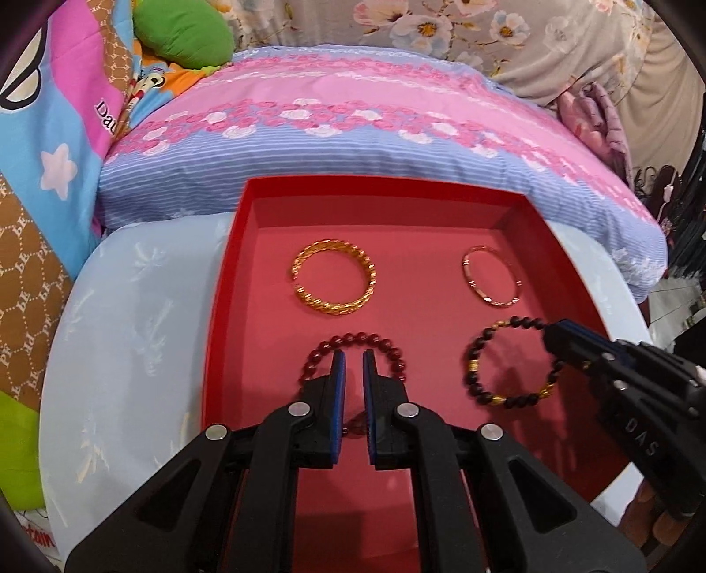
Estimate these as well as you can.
1. Looking at this photo, would you say the spot at (445,202) is nearer to the camera than the spot at (523,338)? Write 1 for yes and 0 for no.
0
2. Say whether the spot at (285,76) is located less than 60 centimetres from the camera that shot this. Write 1 for yes and 0 for no.
1
3. how far between the spot at (126,198) and the spot at (523,338)
[cm] Leave out the unit.
41.4
4. what is the distance from camera to the spot at (427,78) minus the distance to the spot at (341,243)
[cm] Leave out the unit.
35.1
